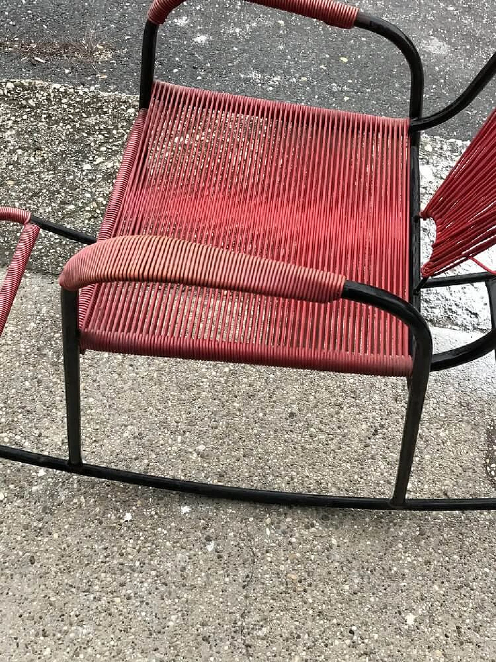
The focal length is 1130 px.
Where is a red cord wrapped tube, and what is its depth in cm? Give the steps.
Position in the image: (196, 268)
Opposite edges: (73, 257), (342, 282)
Apparent size = sqrt((342 - 73)**2 + (282 - 257)**2) = 270 px
Real size ~ 34.4 cm
Depth = focal length * real size / apparent size = 1130 * 34.4 / 270 = 144.0 cm
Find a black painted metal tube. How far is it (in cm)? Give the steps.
Position in the image: (72, 375)
Opposite edges: (67, 290), (76, 465)
Apparent size = sqrt((76 - 67)**2 + (465 - 290)**2) = 175 px
Real size ~ 24.7 cm
Depth = focal length * real size / apparent size = 1130 * 24.7 / 175 = 159.5 cm
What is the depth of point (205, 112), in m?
1.897
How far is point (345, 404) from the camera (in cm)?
201.9
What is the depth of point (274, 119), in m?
1.904
